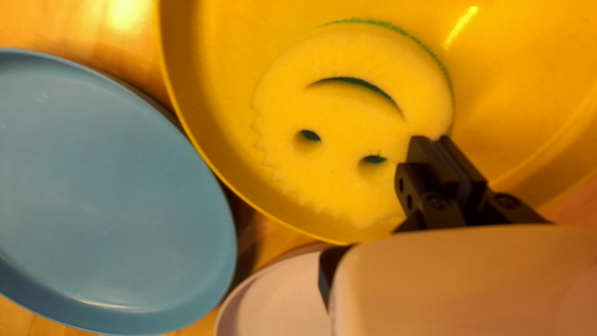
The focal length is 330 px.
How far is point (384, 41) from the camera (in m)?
0.135
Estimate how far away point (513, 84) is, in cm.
18.2
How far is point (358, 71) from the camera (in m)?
0.143
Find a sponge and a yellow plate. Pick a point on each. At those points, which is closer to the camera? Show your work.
Sponge: at (348, 111), depth ≈ 15.3 cm
Yellow plate: at (534, 80), depth ≈ 17.9 cm
Comparison: 15.3 < 17.9
Answer: sponge
